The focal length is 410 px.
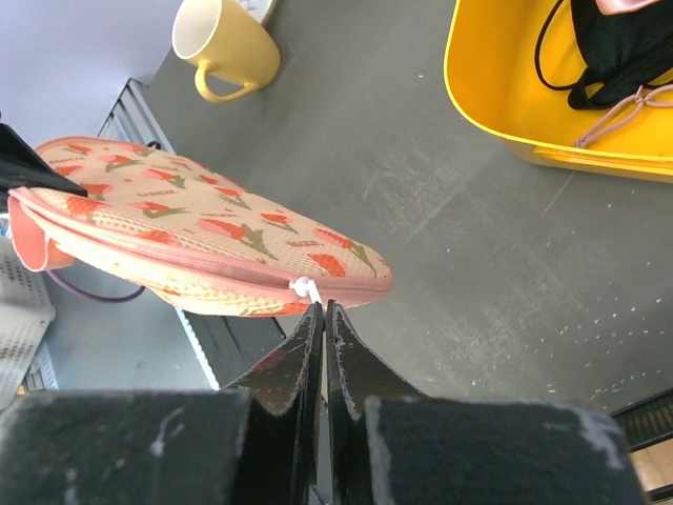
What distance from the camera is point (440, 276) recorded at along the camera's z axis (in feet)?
1.185

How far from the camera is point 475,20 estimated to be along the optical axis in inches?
10.41

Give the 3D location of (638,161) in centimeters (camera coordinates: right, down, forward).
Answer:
(15.8, -4.9, 21.3)

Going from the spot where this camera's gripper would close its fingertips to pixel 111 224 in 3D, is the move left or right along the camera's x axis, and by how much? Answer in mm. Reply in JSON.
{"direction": "left", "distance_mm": 90}

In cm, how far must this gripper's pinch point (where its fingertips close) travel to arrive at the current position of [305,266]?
2.8

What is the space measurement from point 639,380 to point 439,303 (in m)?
0.149

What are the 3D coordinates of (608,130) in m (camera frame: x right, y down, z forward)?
(0.194, -0.089, 0.290)

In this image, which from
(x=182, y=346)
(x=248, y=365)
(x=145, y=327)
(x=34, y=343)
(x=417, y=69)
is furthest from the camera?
(x=34, y=343)

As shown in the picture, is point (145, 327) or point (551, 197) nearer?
point (551, 197)

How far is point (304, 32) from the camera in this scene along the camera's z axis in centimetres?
48.1

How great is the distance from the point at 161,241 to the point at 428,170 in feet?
0.888

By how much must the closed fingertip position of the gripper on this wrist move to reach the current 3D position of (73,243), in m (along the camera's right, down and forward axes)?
(-0.108, -0.025, 0.024)

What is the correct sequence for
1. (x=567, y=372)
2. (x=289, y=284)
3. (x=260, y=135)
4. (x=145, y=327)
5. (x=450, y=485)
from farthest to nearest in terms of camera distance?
(x=145, y=327), (x=260, y=135), (x=567, y=372), (x=289, y=284), (x=450, y=485)

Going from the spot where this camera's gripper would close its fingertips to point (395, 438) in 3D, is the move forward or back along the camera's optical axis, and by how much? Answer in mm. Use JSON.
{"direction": "back", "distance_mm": 117}

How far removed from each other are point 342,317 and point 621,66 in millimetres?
287

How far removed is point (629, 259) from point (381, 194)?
0.209 m

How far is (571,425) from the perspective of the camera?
0.032 m

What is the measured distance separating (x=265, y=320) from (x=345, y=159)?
199mm

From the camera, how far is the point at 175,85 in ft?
2.040

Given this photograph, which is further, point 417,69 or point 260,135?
point 260,135

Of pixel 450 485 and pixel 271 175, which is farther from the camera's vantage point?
pixel 271 175

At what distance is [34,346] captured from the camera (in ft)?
2.477

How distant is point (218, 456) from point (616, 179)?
345 millimetres

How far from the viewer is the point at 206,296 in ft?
0.535

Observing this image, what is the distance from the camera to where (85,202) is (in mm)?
187

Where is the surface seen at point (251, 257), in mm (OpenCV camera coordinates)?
(-35, 0, 169)

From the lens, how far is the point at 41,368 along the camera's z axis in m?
0.765
